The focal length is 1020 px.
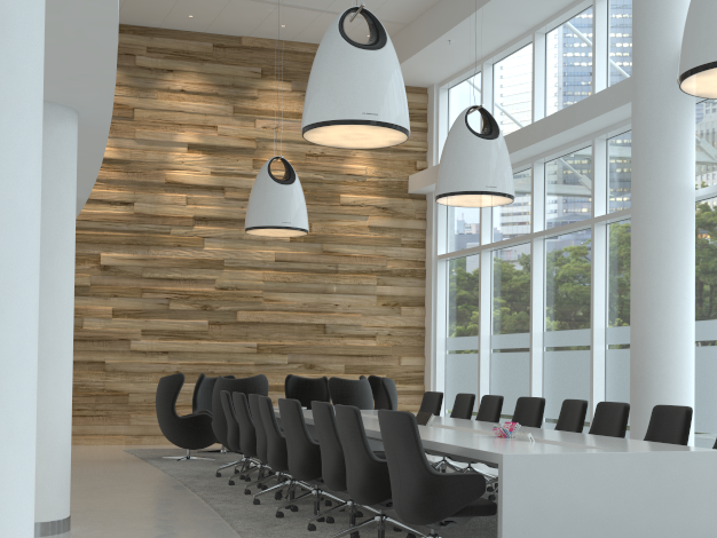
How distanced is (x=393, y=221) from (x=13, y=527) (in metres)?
14.1

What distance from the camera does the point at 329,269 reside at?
56.2ft

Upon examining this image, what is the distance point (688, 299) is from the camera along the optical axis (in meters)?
10.4

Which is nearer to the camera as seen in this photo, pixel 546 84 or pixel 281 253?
pixel 546 84

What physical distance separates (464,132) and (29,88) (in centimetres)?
761

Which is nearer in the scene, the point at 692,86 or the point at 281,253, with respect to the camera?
the point at 692,86

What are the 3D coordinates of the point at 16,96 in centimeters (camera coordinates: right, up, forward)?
(-122, 61, 374)

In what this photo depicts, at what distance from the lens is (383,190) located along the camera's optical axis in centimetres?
1752

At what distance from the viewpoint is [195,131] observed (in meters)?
16.8

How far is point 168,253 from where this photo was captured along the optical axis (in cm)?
1645

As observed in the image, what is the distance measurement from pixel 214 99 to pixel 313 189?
2.16 metres

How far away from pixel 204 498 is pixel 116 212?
805 cm

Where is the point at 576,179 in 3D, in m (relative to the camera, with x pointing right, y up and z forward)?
(2.94, 1.20, 13.71)

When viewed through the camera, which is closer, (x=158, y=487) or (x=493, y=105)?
(x=158, y=487)

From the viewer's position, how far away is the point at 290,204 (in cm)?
1372

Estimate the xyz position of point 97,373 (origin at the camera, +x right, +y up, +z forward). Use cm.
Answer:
(-409, -165, 1600)

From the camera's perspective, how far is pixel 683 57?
21.5ft

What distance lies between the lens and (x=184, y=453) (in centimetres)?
1421

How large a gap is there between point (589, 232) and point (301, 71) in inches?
248

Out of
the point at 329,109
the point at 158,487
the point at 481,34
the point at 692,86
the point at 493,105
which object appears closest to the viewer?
the point at 692,86

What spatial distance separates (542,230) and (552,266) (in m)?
0.52

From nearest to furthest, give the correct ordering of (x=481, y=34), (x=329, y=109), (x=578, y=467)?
(x=578, y=467), (x=329, y=109), (x=481, y=34)

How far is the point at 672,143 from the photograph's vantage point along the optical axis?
10.5 meters
